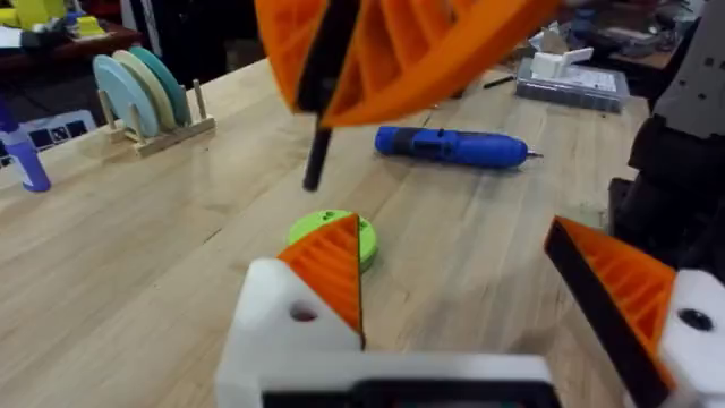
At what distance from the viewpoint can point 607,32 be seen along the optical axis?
4.033 feet

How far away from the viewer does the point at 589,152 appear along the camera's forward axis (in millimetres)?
627

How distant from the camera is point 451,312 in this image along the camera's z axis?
368 millimetres

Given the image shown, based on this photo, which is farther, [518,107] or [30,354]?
[518,107]

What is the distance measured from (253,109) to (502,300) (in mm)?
511

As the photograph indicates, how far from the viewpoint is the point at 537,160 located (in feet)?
1.970

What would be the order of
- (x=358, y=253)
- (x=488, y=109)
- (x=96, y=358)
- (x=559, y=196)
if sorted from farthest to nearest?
(x=488, y=109) > (x=559, y=196) > (x=96, y=358) > (x=358, y=253)

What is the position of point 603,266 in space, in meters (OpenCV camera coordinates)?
(0.098, 0.024, 0.166)

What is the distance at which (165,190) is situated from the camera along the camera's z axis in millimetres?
498

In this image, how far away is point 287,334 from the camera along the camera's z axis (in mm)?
127

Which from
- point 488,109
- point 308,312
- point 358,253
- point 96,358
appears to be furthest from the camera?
point 488,109

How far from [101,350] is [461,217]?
0.373m

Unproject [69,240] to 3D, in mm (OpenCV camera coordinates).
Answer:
(-295, 33, 420)

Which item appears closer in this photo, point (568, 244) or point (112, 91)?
point (568, 244)

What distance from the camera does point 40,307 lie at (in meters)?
0.352

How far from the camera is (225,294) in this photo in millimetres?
373

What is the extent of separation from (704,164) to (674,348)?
296 millimetres

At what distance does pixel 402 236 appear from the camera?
449 mm

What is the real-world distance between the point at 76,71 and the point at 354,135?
1535 millimetres

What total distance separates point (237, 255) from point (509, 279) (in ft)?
0.886

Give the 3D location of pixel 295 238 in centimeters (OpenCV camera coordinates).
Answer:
(-6.4, 3.0, 40.8)

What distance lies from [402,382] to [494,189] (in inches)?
18.20
